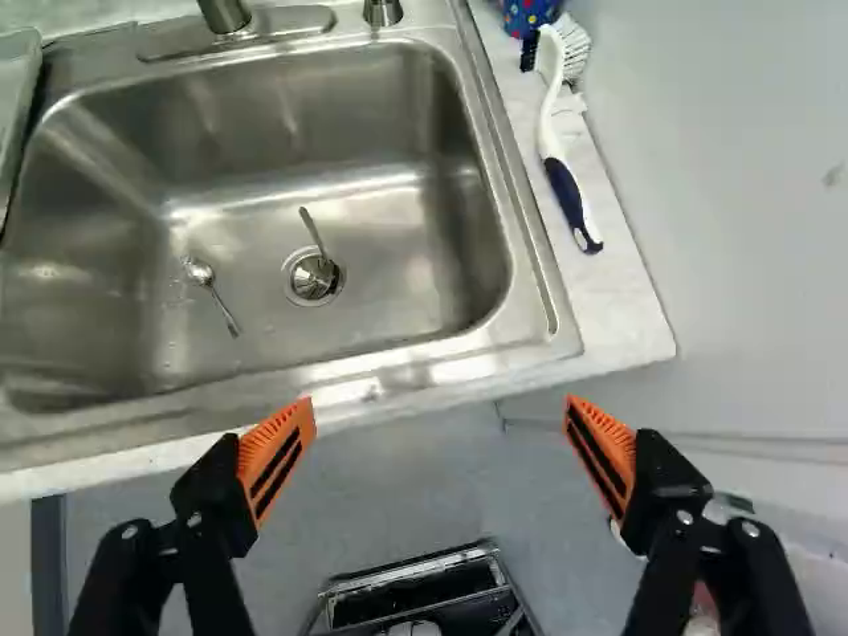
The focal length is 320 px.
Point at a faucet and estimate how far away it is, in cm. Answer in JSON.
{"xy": [233, 19], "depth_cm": 36.9}
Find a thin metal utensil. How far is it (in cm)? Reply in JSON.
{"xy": [199, 270], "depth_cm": 50.9}
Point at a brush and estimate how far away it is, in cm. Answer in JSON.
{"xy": [549, 58], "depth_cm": 37.5}
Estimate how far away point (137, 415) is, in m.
0.281
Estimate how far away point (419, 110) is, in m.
0.475
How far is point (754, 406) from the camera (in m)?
0.242
